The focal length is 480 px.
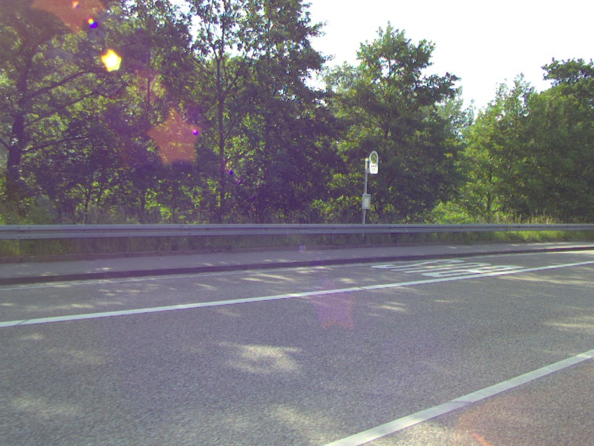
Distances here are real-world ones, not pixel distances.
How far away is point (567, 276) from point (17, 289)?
12.0 meters

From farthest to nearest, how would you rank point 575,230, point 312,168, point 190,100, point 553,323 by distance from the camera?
point 575,230, point 312,168, point 190,100, point 553,323

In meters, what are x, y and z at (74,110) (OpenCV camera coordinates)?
(-8.74, -4.24, 18.46)

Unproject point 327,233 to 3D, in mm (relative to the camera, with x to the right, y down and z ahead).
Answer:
(993, 332, 16344)

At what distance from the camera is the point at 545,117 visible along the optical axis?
2978 centimetres

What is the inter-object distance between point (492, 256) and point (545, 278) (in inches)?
194

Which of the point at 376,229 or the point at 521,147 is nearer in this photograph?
the point at 376,229

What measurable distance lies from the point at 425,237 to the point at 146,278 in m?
12.1

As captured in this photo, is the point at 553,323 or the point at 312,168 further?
the point at 312,168

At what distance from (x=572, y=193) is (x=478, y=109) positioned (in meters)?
6.93

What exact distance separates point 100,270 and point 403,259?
8865mm

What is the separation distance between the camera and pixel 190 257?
12.4 metres

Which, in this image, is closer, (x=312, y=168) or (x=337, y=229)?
(x=337, y=229)

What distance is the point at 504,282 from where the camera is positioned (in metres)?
10.8

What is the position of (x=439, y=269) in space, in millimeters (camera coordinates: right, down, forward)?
(3658, 1149, 12793)

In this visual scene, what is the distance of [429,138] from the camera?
21.4 m

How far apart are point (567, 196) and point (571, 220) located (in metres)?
2.36

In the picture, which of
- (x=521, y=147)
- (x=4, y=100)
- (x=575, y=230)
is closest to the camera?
(x=4, y=100)

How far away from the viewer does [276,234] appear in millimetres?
15154

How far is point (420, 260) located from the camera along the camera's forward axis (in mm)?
14813

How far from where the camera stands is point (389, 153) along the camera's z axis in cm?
2035

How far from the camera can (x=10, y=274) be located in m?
9.17

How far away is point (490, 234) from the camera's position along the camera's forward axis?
69.8ft
